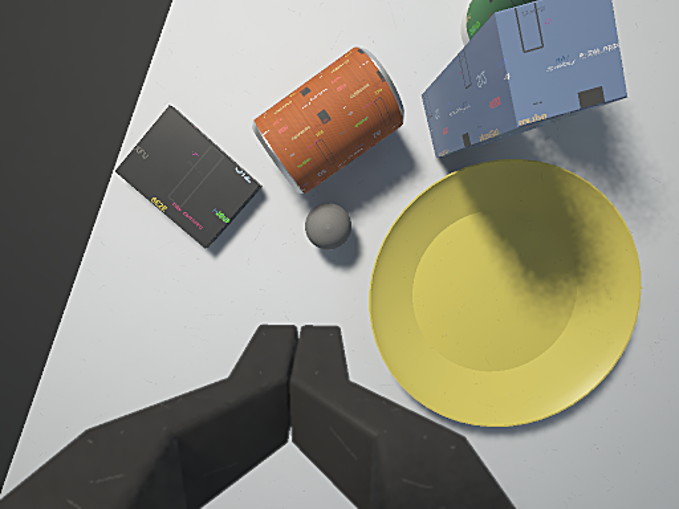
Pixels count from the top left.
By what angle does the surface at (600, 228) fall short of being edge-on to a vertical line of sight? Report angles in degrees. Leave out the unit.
61
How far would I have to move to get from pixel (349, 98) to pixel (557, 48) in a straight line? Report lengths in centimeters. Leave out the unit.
14
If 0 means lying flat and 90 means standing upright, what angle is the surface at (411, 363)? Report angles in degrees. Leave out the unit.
28
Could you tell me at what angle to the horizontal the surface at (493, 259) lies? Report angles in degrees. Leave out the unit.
0
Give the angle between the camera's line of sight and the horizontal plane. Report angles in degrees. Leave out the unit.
82
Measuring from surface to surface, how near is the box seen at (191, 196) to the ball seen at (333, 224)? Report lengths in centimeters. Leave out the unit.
5
